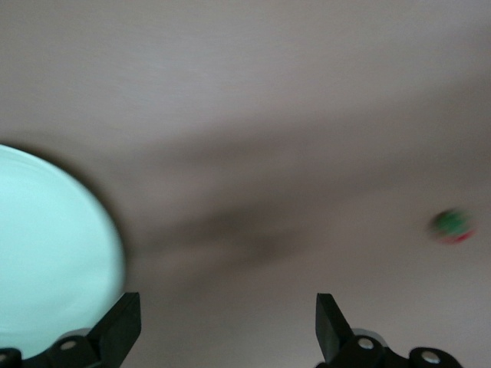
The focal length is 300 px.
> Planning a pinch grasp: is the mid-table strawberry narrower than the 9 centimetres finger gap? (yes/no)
Yes
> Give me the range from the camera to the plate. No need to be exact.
26 centimetres
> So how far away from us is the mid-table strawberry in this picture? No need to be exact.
32 centimetres
